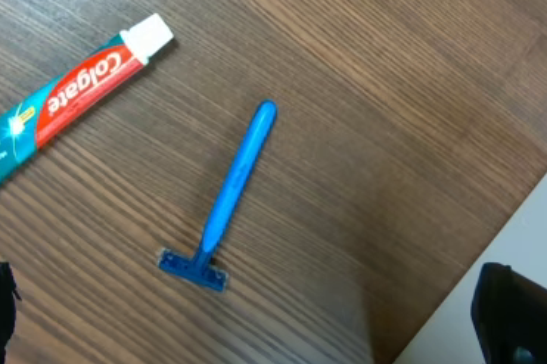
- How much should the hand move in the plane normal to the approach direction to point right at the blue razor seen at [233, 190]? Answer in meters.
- Aligning the claw with the blue razor seen at [233, 190] in the gripper frame takes 0.007 meters left and 0.083 meters down.
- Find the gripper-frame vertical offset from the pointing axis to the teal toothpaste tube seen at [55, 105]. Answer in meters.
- The gripper's vertical error to the teal toothpaste tube seen at [55, 105], expressed in its own frame, is 0.032 meters down.
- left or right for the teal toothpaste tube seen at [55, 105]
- For the teal toothpaste tube seen at [55, 105], it's left.
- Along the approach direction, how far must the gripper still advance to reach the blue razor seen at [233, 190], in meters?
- Approx. 0.153 meters.
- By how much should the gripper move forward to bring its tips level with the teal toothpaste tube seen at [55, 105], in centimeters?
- About 15.6 centimeters, forward only.
